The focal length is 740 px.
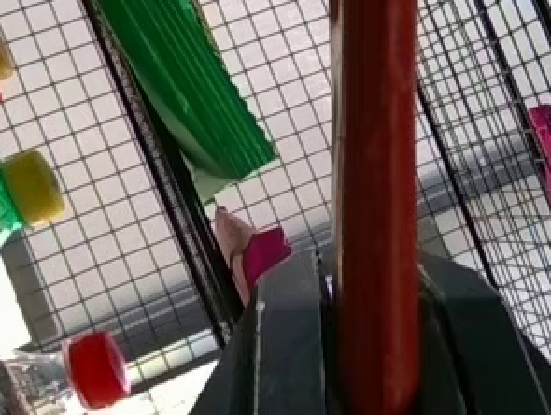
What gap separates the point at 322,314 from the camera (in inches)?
3.09

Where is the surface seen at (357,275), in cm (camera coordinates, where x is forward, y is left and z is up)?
(6.4, -0.7, -0.6)

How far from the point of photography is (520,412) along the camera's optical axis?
0.07m

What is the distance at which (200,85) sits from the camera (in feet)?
0.51

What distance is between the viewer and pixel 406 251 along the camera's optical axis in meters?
0.06

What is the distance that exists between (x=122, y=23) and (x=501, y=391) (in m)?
0.12

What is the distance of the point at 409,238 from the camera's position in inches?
2.52

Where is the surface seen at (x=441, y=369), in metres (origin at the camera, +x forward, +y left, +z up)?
(0.073, -0.017, -0.016)

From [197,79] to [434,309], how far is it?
91mm

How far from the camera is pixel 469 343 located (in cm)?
7.4

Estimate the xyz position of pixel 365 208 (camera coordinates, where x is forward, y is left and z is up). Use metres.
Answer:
(0.063, -0.008, 0.000)

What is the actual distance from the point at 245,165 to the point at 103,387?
0.511ft

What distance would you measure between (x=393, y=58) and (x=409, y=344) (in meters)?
0.03

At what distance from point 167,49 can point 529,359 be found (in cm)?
10.7

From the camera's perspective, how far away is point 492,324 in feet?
0.25

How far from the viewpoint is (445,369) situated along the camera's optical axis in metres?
0.07

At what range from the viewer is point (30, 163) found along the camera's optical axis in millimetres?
300
